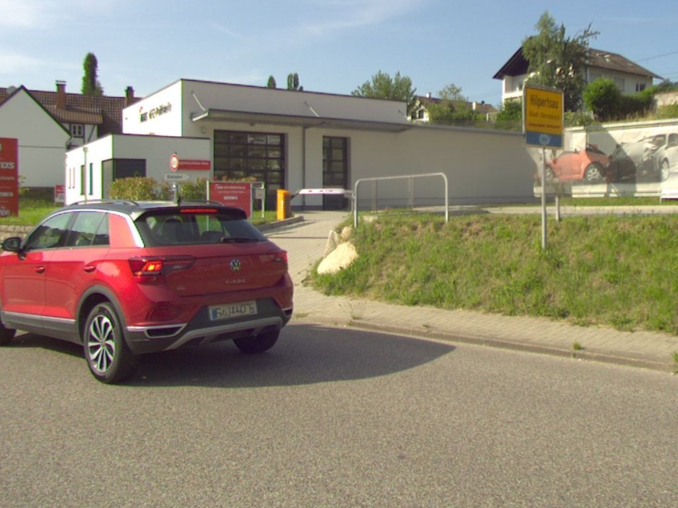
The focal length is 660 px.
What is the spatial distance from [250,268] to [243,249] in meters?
0.21

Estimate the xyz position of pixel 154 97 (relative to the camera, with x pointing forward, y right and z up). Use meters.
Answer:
(35.70, -9.74, 8.17)

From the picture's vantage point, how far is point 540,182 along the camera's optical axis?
9582 millimetres

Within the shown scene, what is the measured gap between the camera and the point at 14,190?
26.4 m

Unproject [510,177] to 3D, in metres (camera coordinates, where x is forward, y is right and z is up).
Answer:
(9.91, 2.66, 1.15)

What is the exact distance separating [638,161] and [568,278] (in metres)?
1.89

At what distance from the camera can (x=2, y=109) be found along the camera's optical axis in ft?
168

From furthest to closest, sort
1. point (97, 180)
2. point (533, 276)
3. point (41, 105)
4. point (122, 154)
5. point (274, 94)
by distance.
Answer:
point (41, 105)
point (274, 94)
point (97, 180)
point (122, 154)
point (533, 276)

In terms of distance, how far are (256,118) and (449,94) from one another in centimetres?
4027

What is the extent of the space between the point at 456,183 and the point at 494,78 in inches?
2582

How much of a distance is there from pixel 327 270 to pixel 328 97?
102ft

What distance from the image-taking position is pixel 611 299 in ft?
25.0

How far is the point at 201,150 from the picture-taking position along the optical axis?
2972 cm

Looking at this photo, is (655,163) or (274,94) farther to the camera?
(274,94)

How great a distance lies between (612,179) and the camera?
29.0 feet

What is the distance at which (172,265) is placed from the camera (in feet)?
17.1

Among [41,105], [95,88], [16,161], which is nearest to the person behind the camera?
[16,161]

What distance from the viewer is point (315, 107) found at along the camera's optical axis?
35183mm

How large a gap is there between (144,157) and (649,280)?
2455 cm

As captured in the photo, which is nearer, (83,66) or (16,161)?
(16,161)

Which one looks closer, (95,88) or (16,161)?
(16,161)

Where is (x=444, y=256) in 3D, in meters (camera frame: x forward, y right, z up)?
(9.87, 1.60, -0.04)

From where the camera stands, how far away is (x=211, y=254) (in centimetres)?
516
